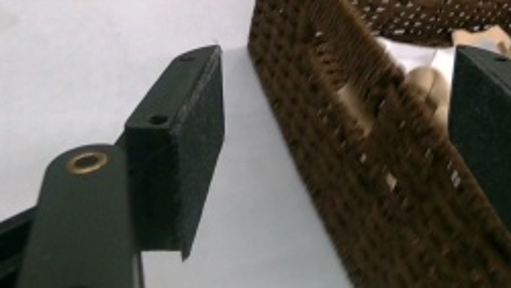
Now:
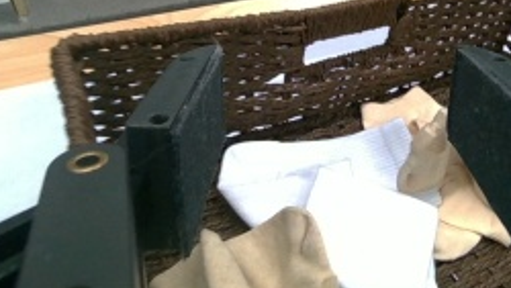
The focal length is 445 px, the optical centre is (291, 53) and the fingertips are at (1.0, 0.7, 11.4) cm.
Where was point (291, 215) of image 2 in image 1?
[423, 71]
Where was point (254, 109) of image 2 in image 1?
[377, 9]
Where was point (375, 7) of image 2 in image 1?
out of view
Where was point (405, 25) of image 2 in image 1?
out of view
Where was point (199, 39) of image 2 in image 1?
out of view
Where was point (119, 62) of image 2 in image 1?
out of view
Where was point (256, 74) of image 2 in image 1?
out of view
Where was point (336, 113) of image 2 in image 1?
[430, 34]
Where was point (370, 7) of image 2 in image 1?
out of view
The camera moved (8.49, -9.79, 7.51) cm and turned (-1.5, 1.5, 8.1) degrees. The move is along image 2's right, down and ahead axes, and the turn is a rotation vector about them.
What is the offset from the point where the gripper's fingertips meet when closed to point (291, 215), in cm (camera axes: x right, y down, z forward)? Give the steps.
In image 1: (423, 71)
Lens distortion: small
Without the rotation = (423, 71) rotated by (1.5, -1.5, -8.1) degrees = (411, 41)
Parallax in y = 41 - 215 = -174 px
Pixels from centre = 41 - 53 = -12 px
Depth = (focal length * move down - pixels from centre * move ahead) / parallax = (445 * (-9.79) - (-12) * 7.51) / (-174) = (-4356.55 - (-90.12)) / (-174) = -4266.43 / (-174) = 24.5 cm
Right of the camera = (x - centre x) * depth / focal length = (291 - 291) * 24.5 / 445 = 0.0 cm
Down from the camera = (y - centre y) * depth / focal length = (215 - 53) * 24.5 / 445 = 8.9 cm
From the fingertips = (right, down, depth) - fingertips = (0.0, 8.9, 24.5) - (1.0, 0.7, 11.4) = (-1.0, 8.2, 13.1) cm
Between the fingers? no
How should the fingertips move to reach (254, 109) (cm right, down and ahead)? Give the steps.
In image 1: (377, 9)
Lens distortion: small
Without the rotation = (377, 9) rotated by (1.5, -1.5, -8.1) degrees = (357, -13)
Parallax in y = -13 - 109 = -122 px
Pixels from centre = -13 - 53 = -66 px
Depth = (focal length * move down - pixels from centre * move ahead) / parallax = (445 * (-9.79) - (-66) * 7.51) / (-122) = (-4356.55 - (-495.66)) / (-122) = -3860.89 / (-122) = 31.6 cm
Right of the camera = (x - centre x) * depth / focal length = (254 - 291) * 31.6 / 445 = -2.6 cm
Down from the camera = (y - centre y) * depth / focal length = (109 - 53) * 31.6 / 445 = 4.0 cm
From the fingertips = (right, down, depth) - fingertips = (-2.6, 4.0, 31.6) - (1.0, 0.7, 11.4) = (-3.6, 3.3, 20.2) cm
Between the fingers? no
